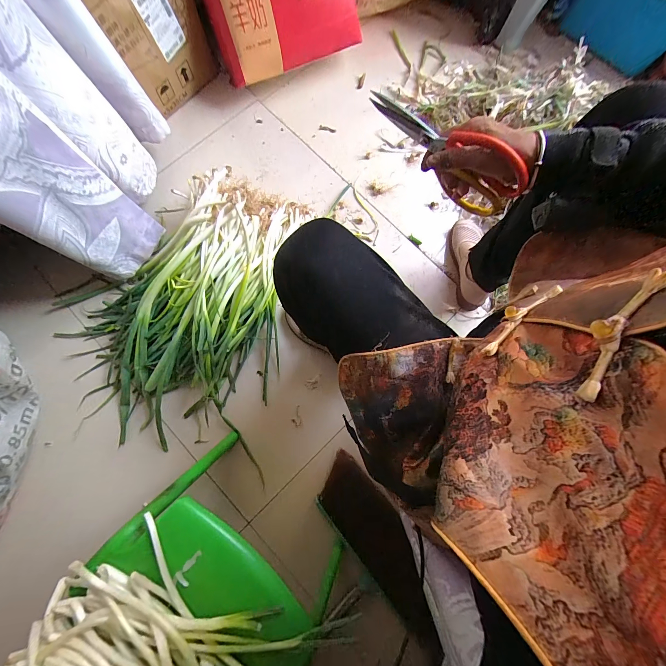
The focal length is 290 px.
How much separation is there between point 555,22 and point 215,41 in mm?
966

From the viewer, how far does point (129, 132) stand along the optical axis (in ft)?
2.036

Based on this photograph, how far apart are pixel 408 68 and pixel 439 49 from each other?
13.4 centimetres

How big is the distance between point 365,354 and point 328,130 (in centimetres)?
78.5

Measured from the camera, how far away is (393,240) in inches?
29.57

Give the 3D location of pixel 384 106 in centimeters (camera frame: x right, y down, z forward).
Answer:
(6.3, -27.3, 35.4)

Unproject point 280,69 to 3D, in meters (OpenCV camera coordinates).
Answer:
(-0.141, -0.708, 0.788)

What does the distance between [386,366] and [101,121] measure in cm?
67.9

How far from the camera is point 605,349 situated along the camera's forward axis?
0.559 ft

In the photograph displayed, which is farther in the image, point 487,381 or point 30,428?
point 30,428

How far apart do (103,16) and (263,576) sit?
3.302 ft

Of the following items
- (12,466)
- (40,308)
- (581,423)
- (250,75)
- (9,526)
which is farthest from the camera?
(250,75)

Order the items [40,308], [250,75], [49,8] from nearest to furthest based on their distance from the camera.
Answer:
[49,8], [40,308], [250,75]

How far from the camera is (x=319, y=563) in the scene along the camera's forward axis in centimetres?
62.6

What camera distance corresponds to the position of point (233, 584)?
1.262 feet

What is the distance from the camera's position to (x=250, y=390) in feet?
2.215

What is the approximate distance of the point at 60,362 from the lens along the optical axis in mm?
670

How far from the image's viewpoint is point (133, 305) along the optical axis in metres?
0.655

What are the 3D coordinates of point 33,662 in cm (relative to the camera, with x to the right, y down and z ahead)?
(-32.3, 35.6, 31.7)

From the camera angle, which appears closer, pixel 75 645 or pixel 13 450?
pixel 75 645

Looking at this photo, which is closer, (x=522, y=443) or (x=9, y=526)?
(x=522, y=443)

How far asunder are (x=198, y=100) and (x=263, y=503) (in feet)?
3.425

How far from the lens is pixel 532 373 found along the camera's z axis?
20.0 centimetres
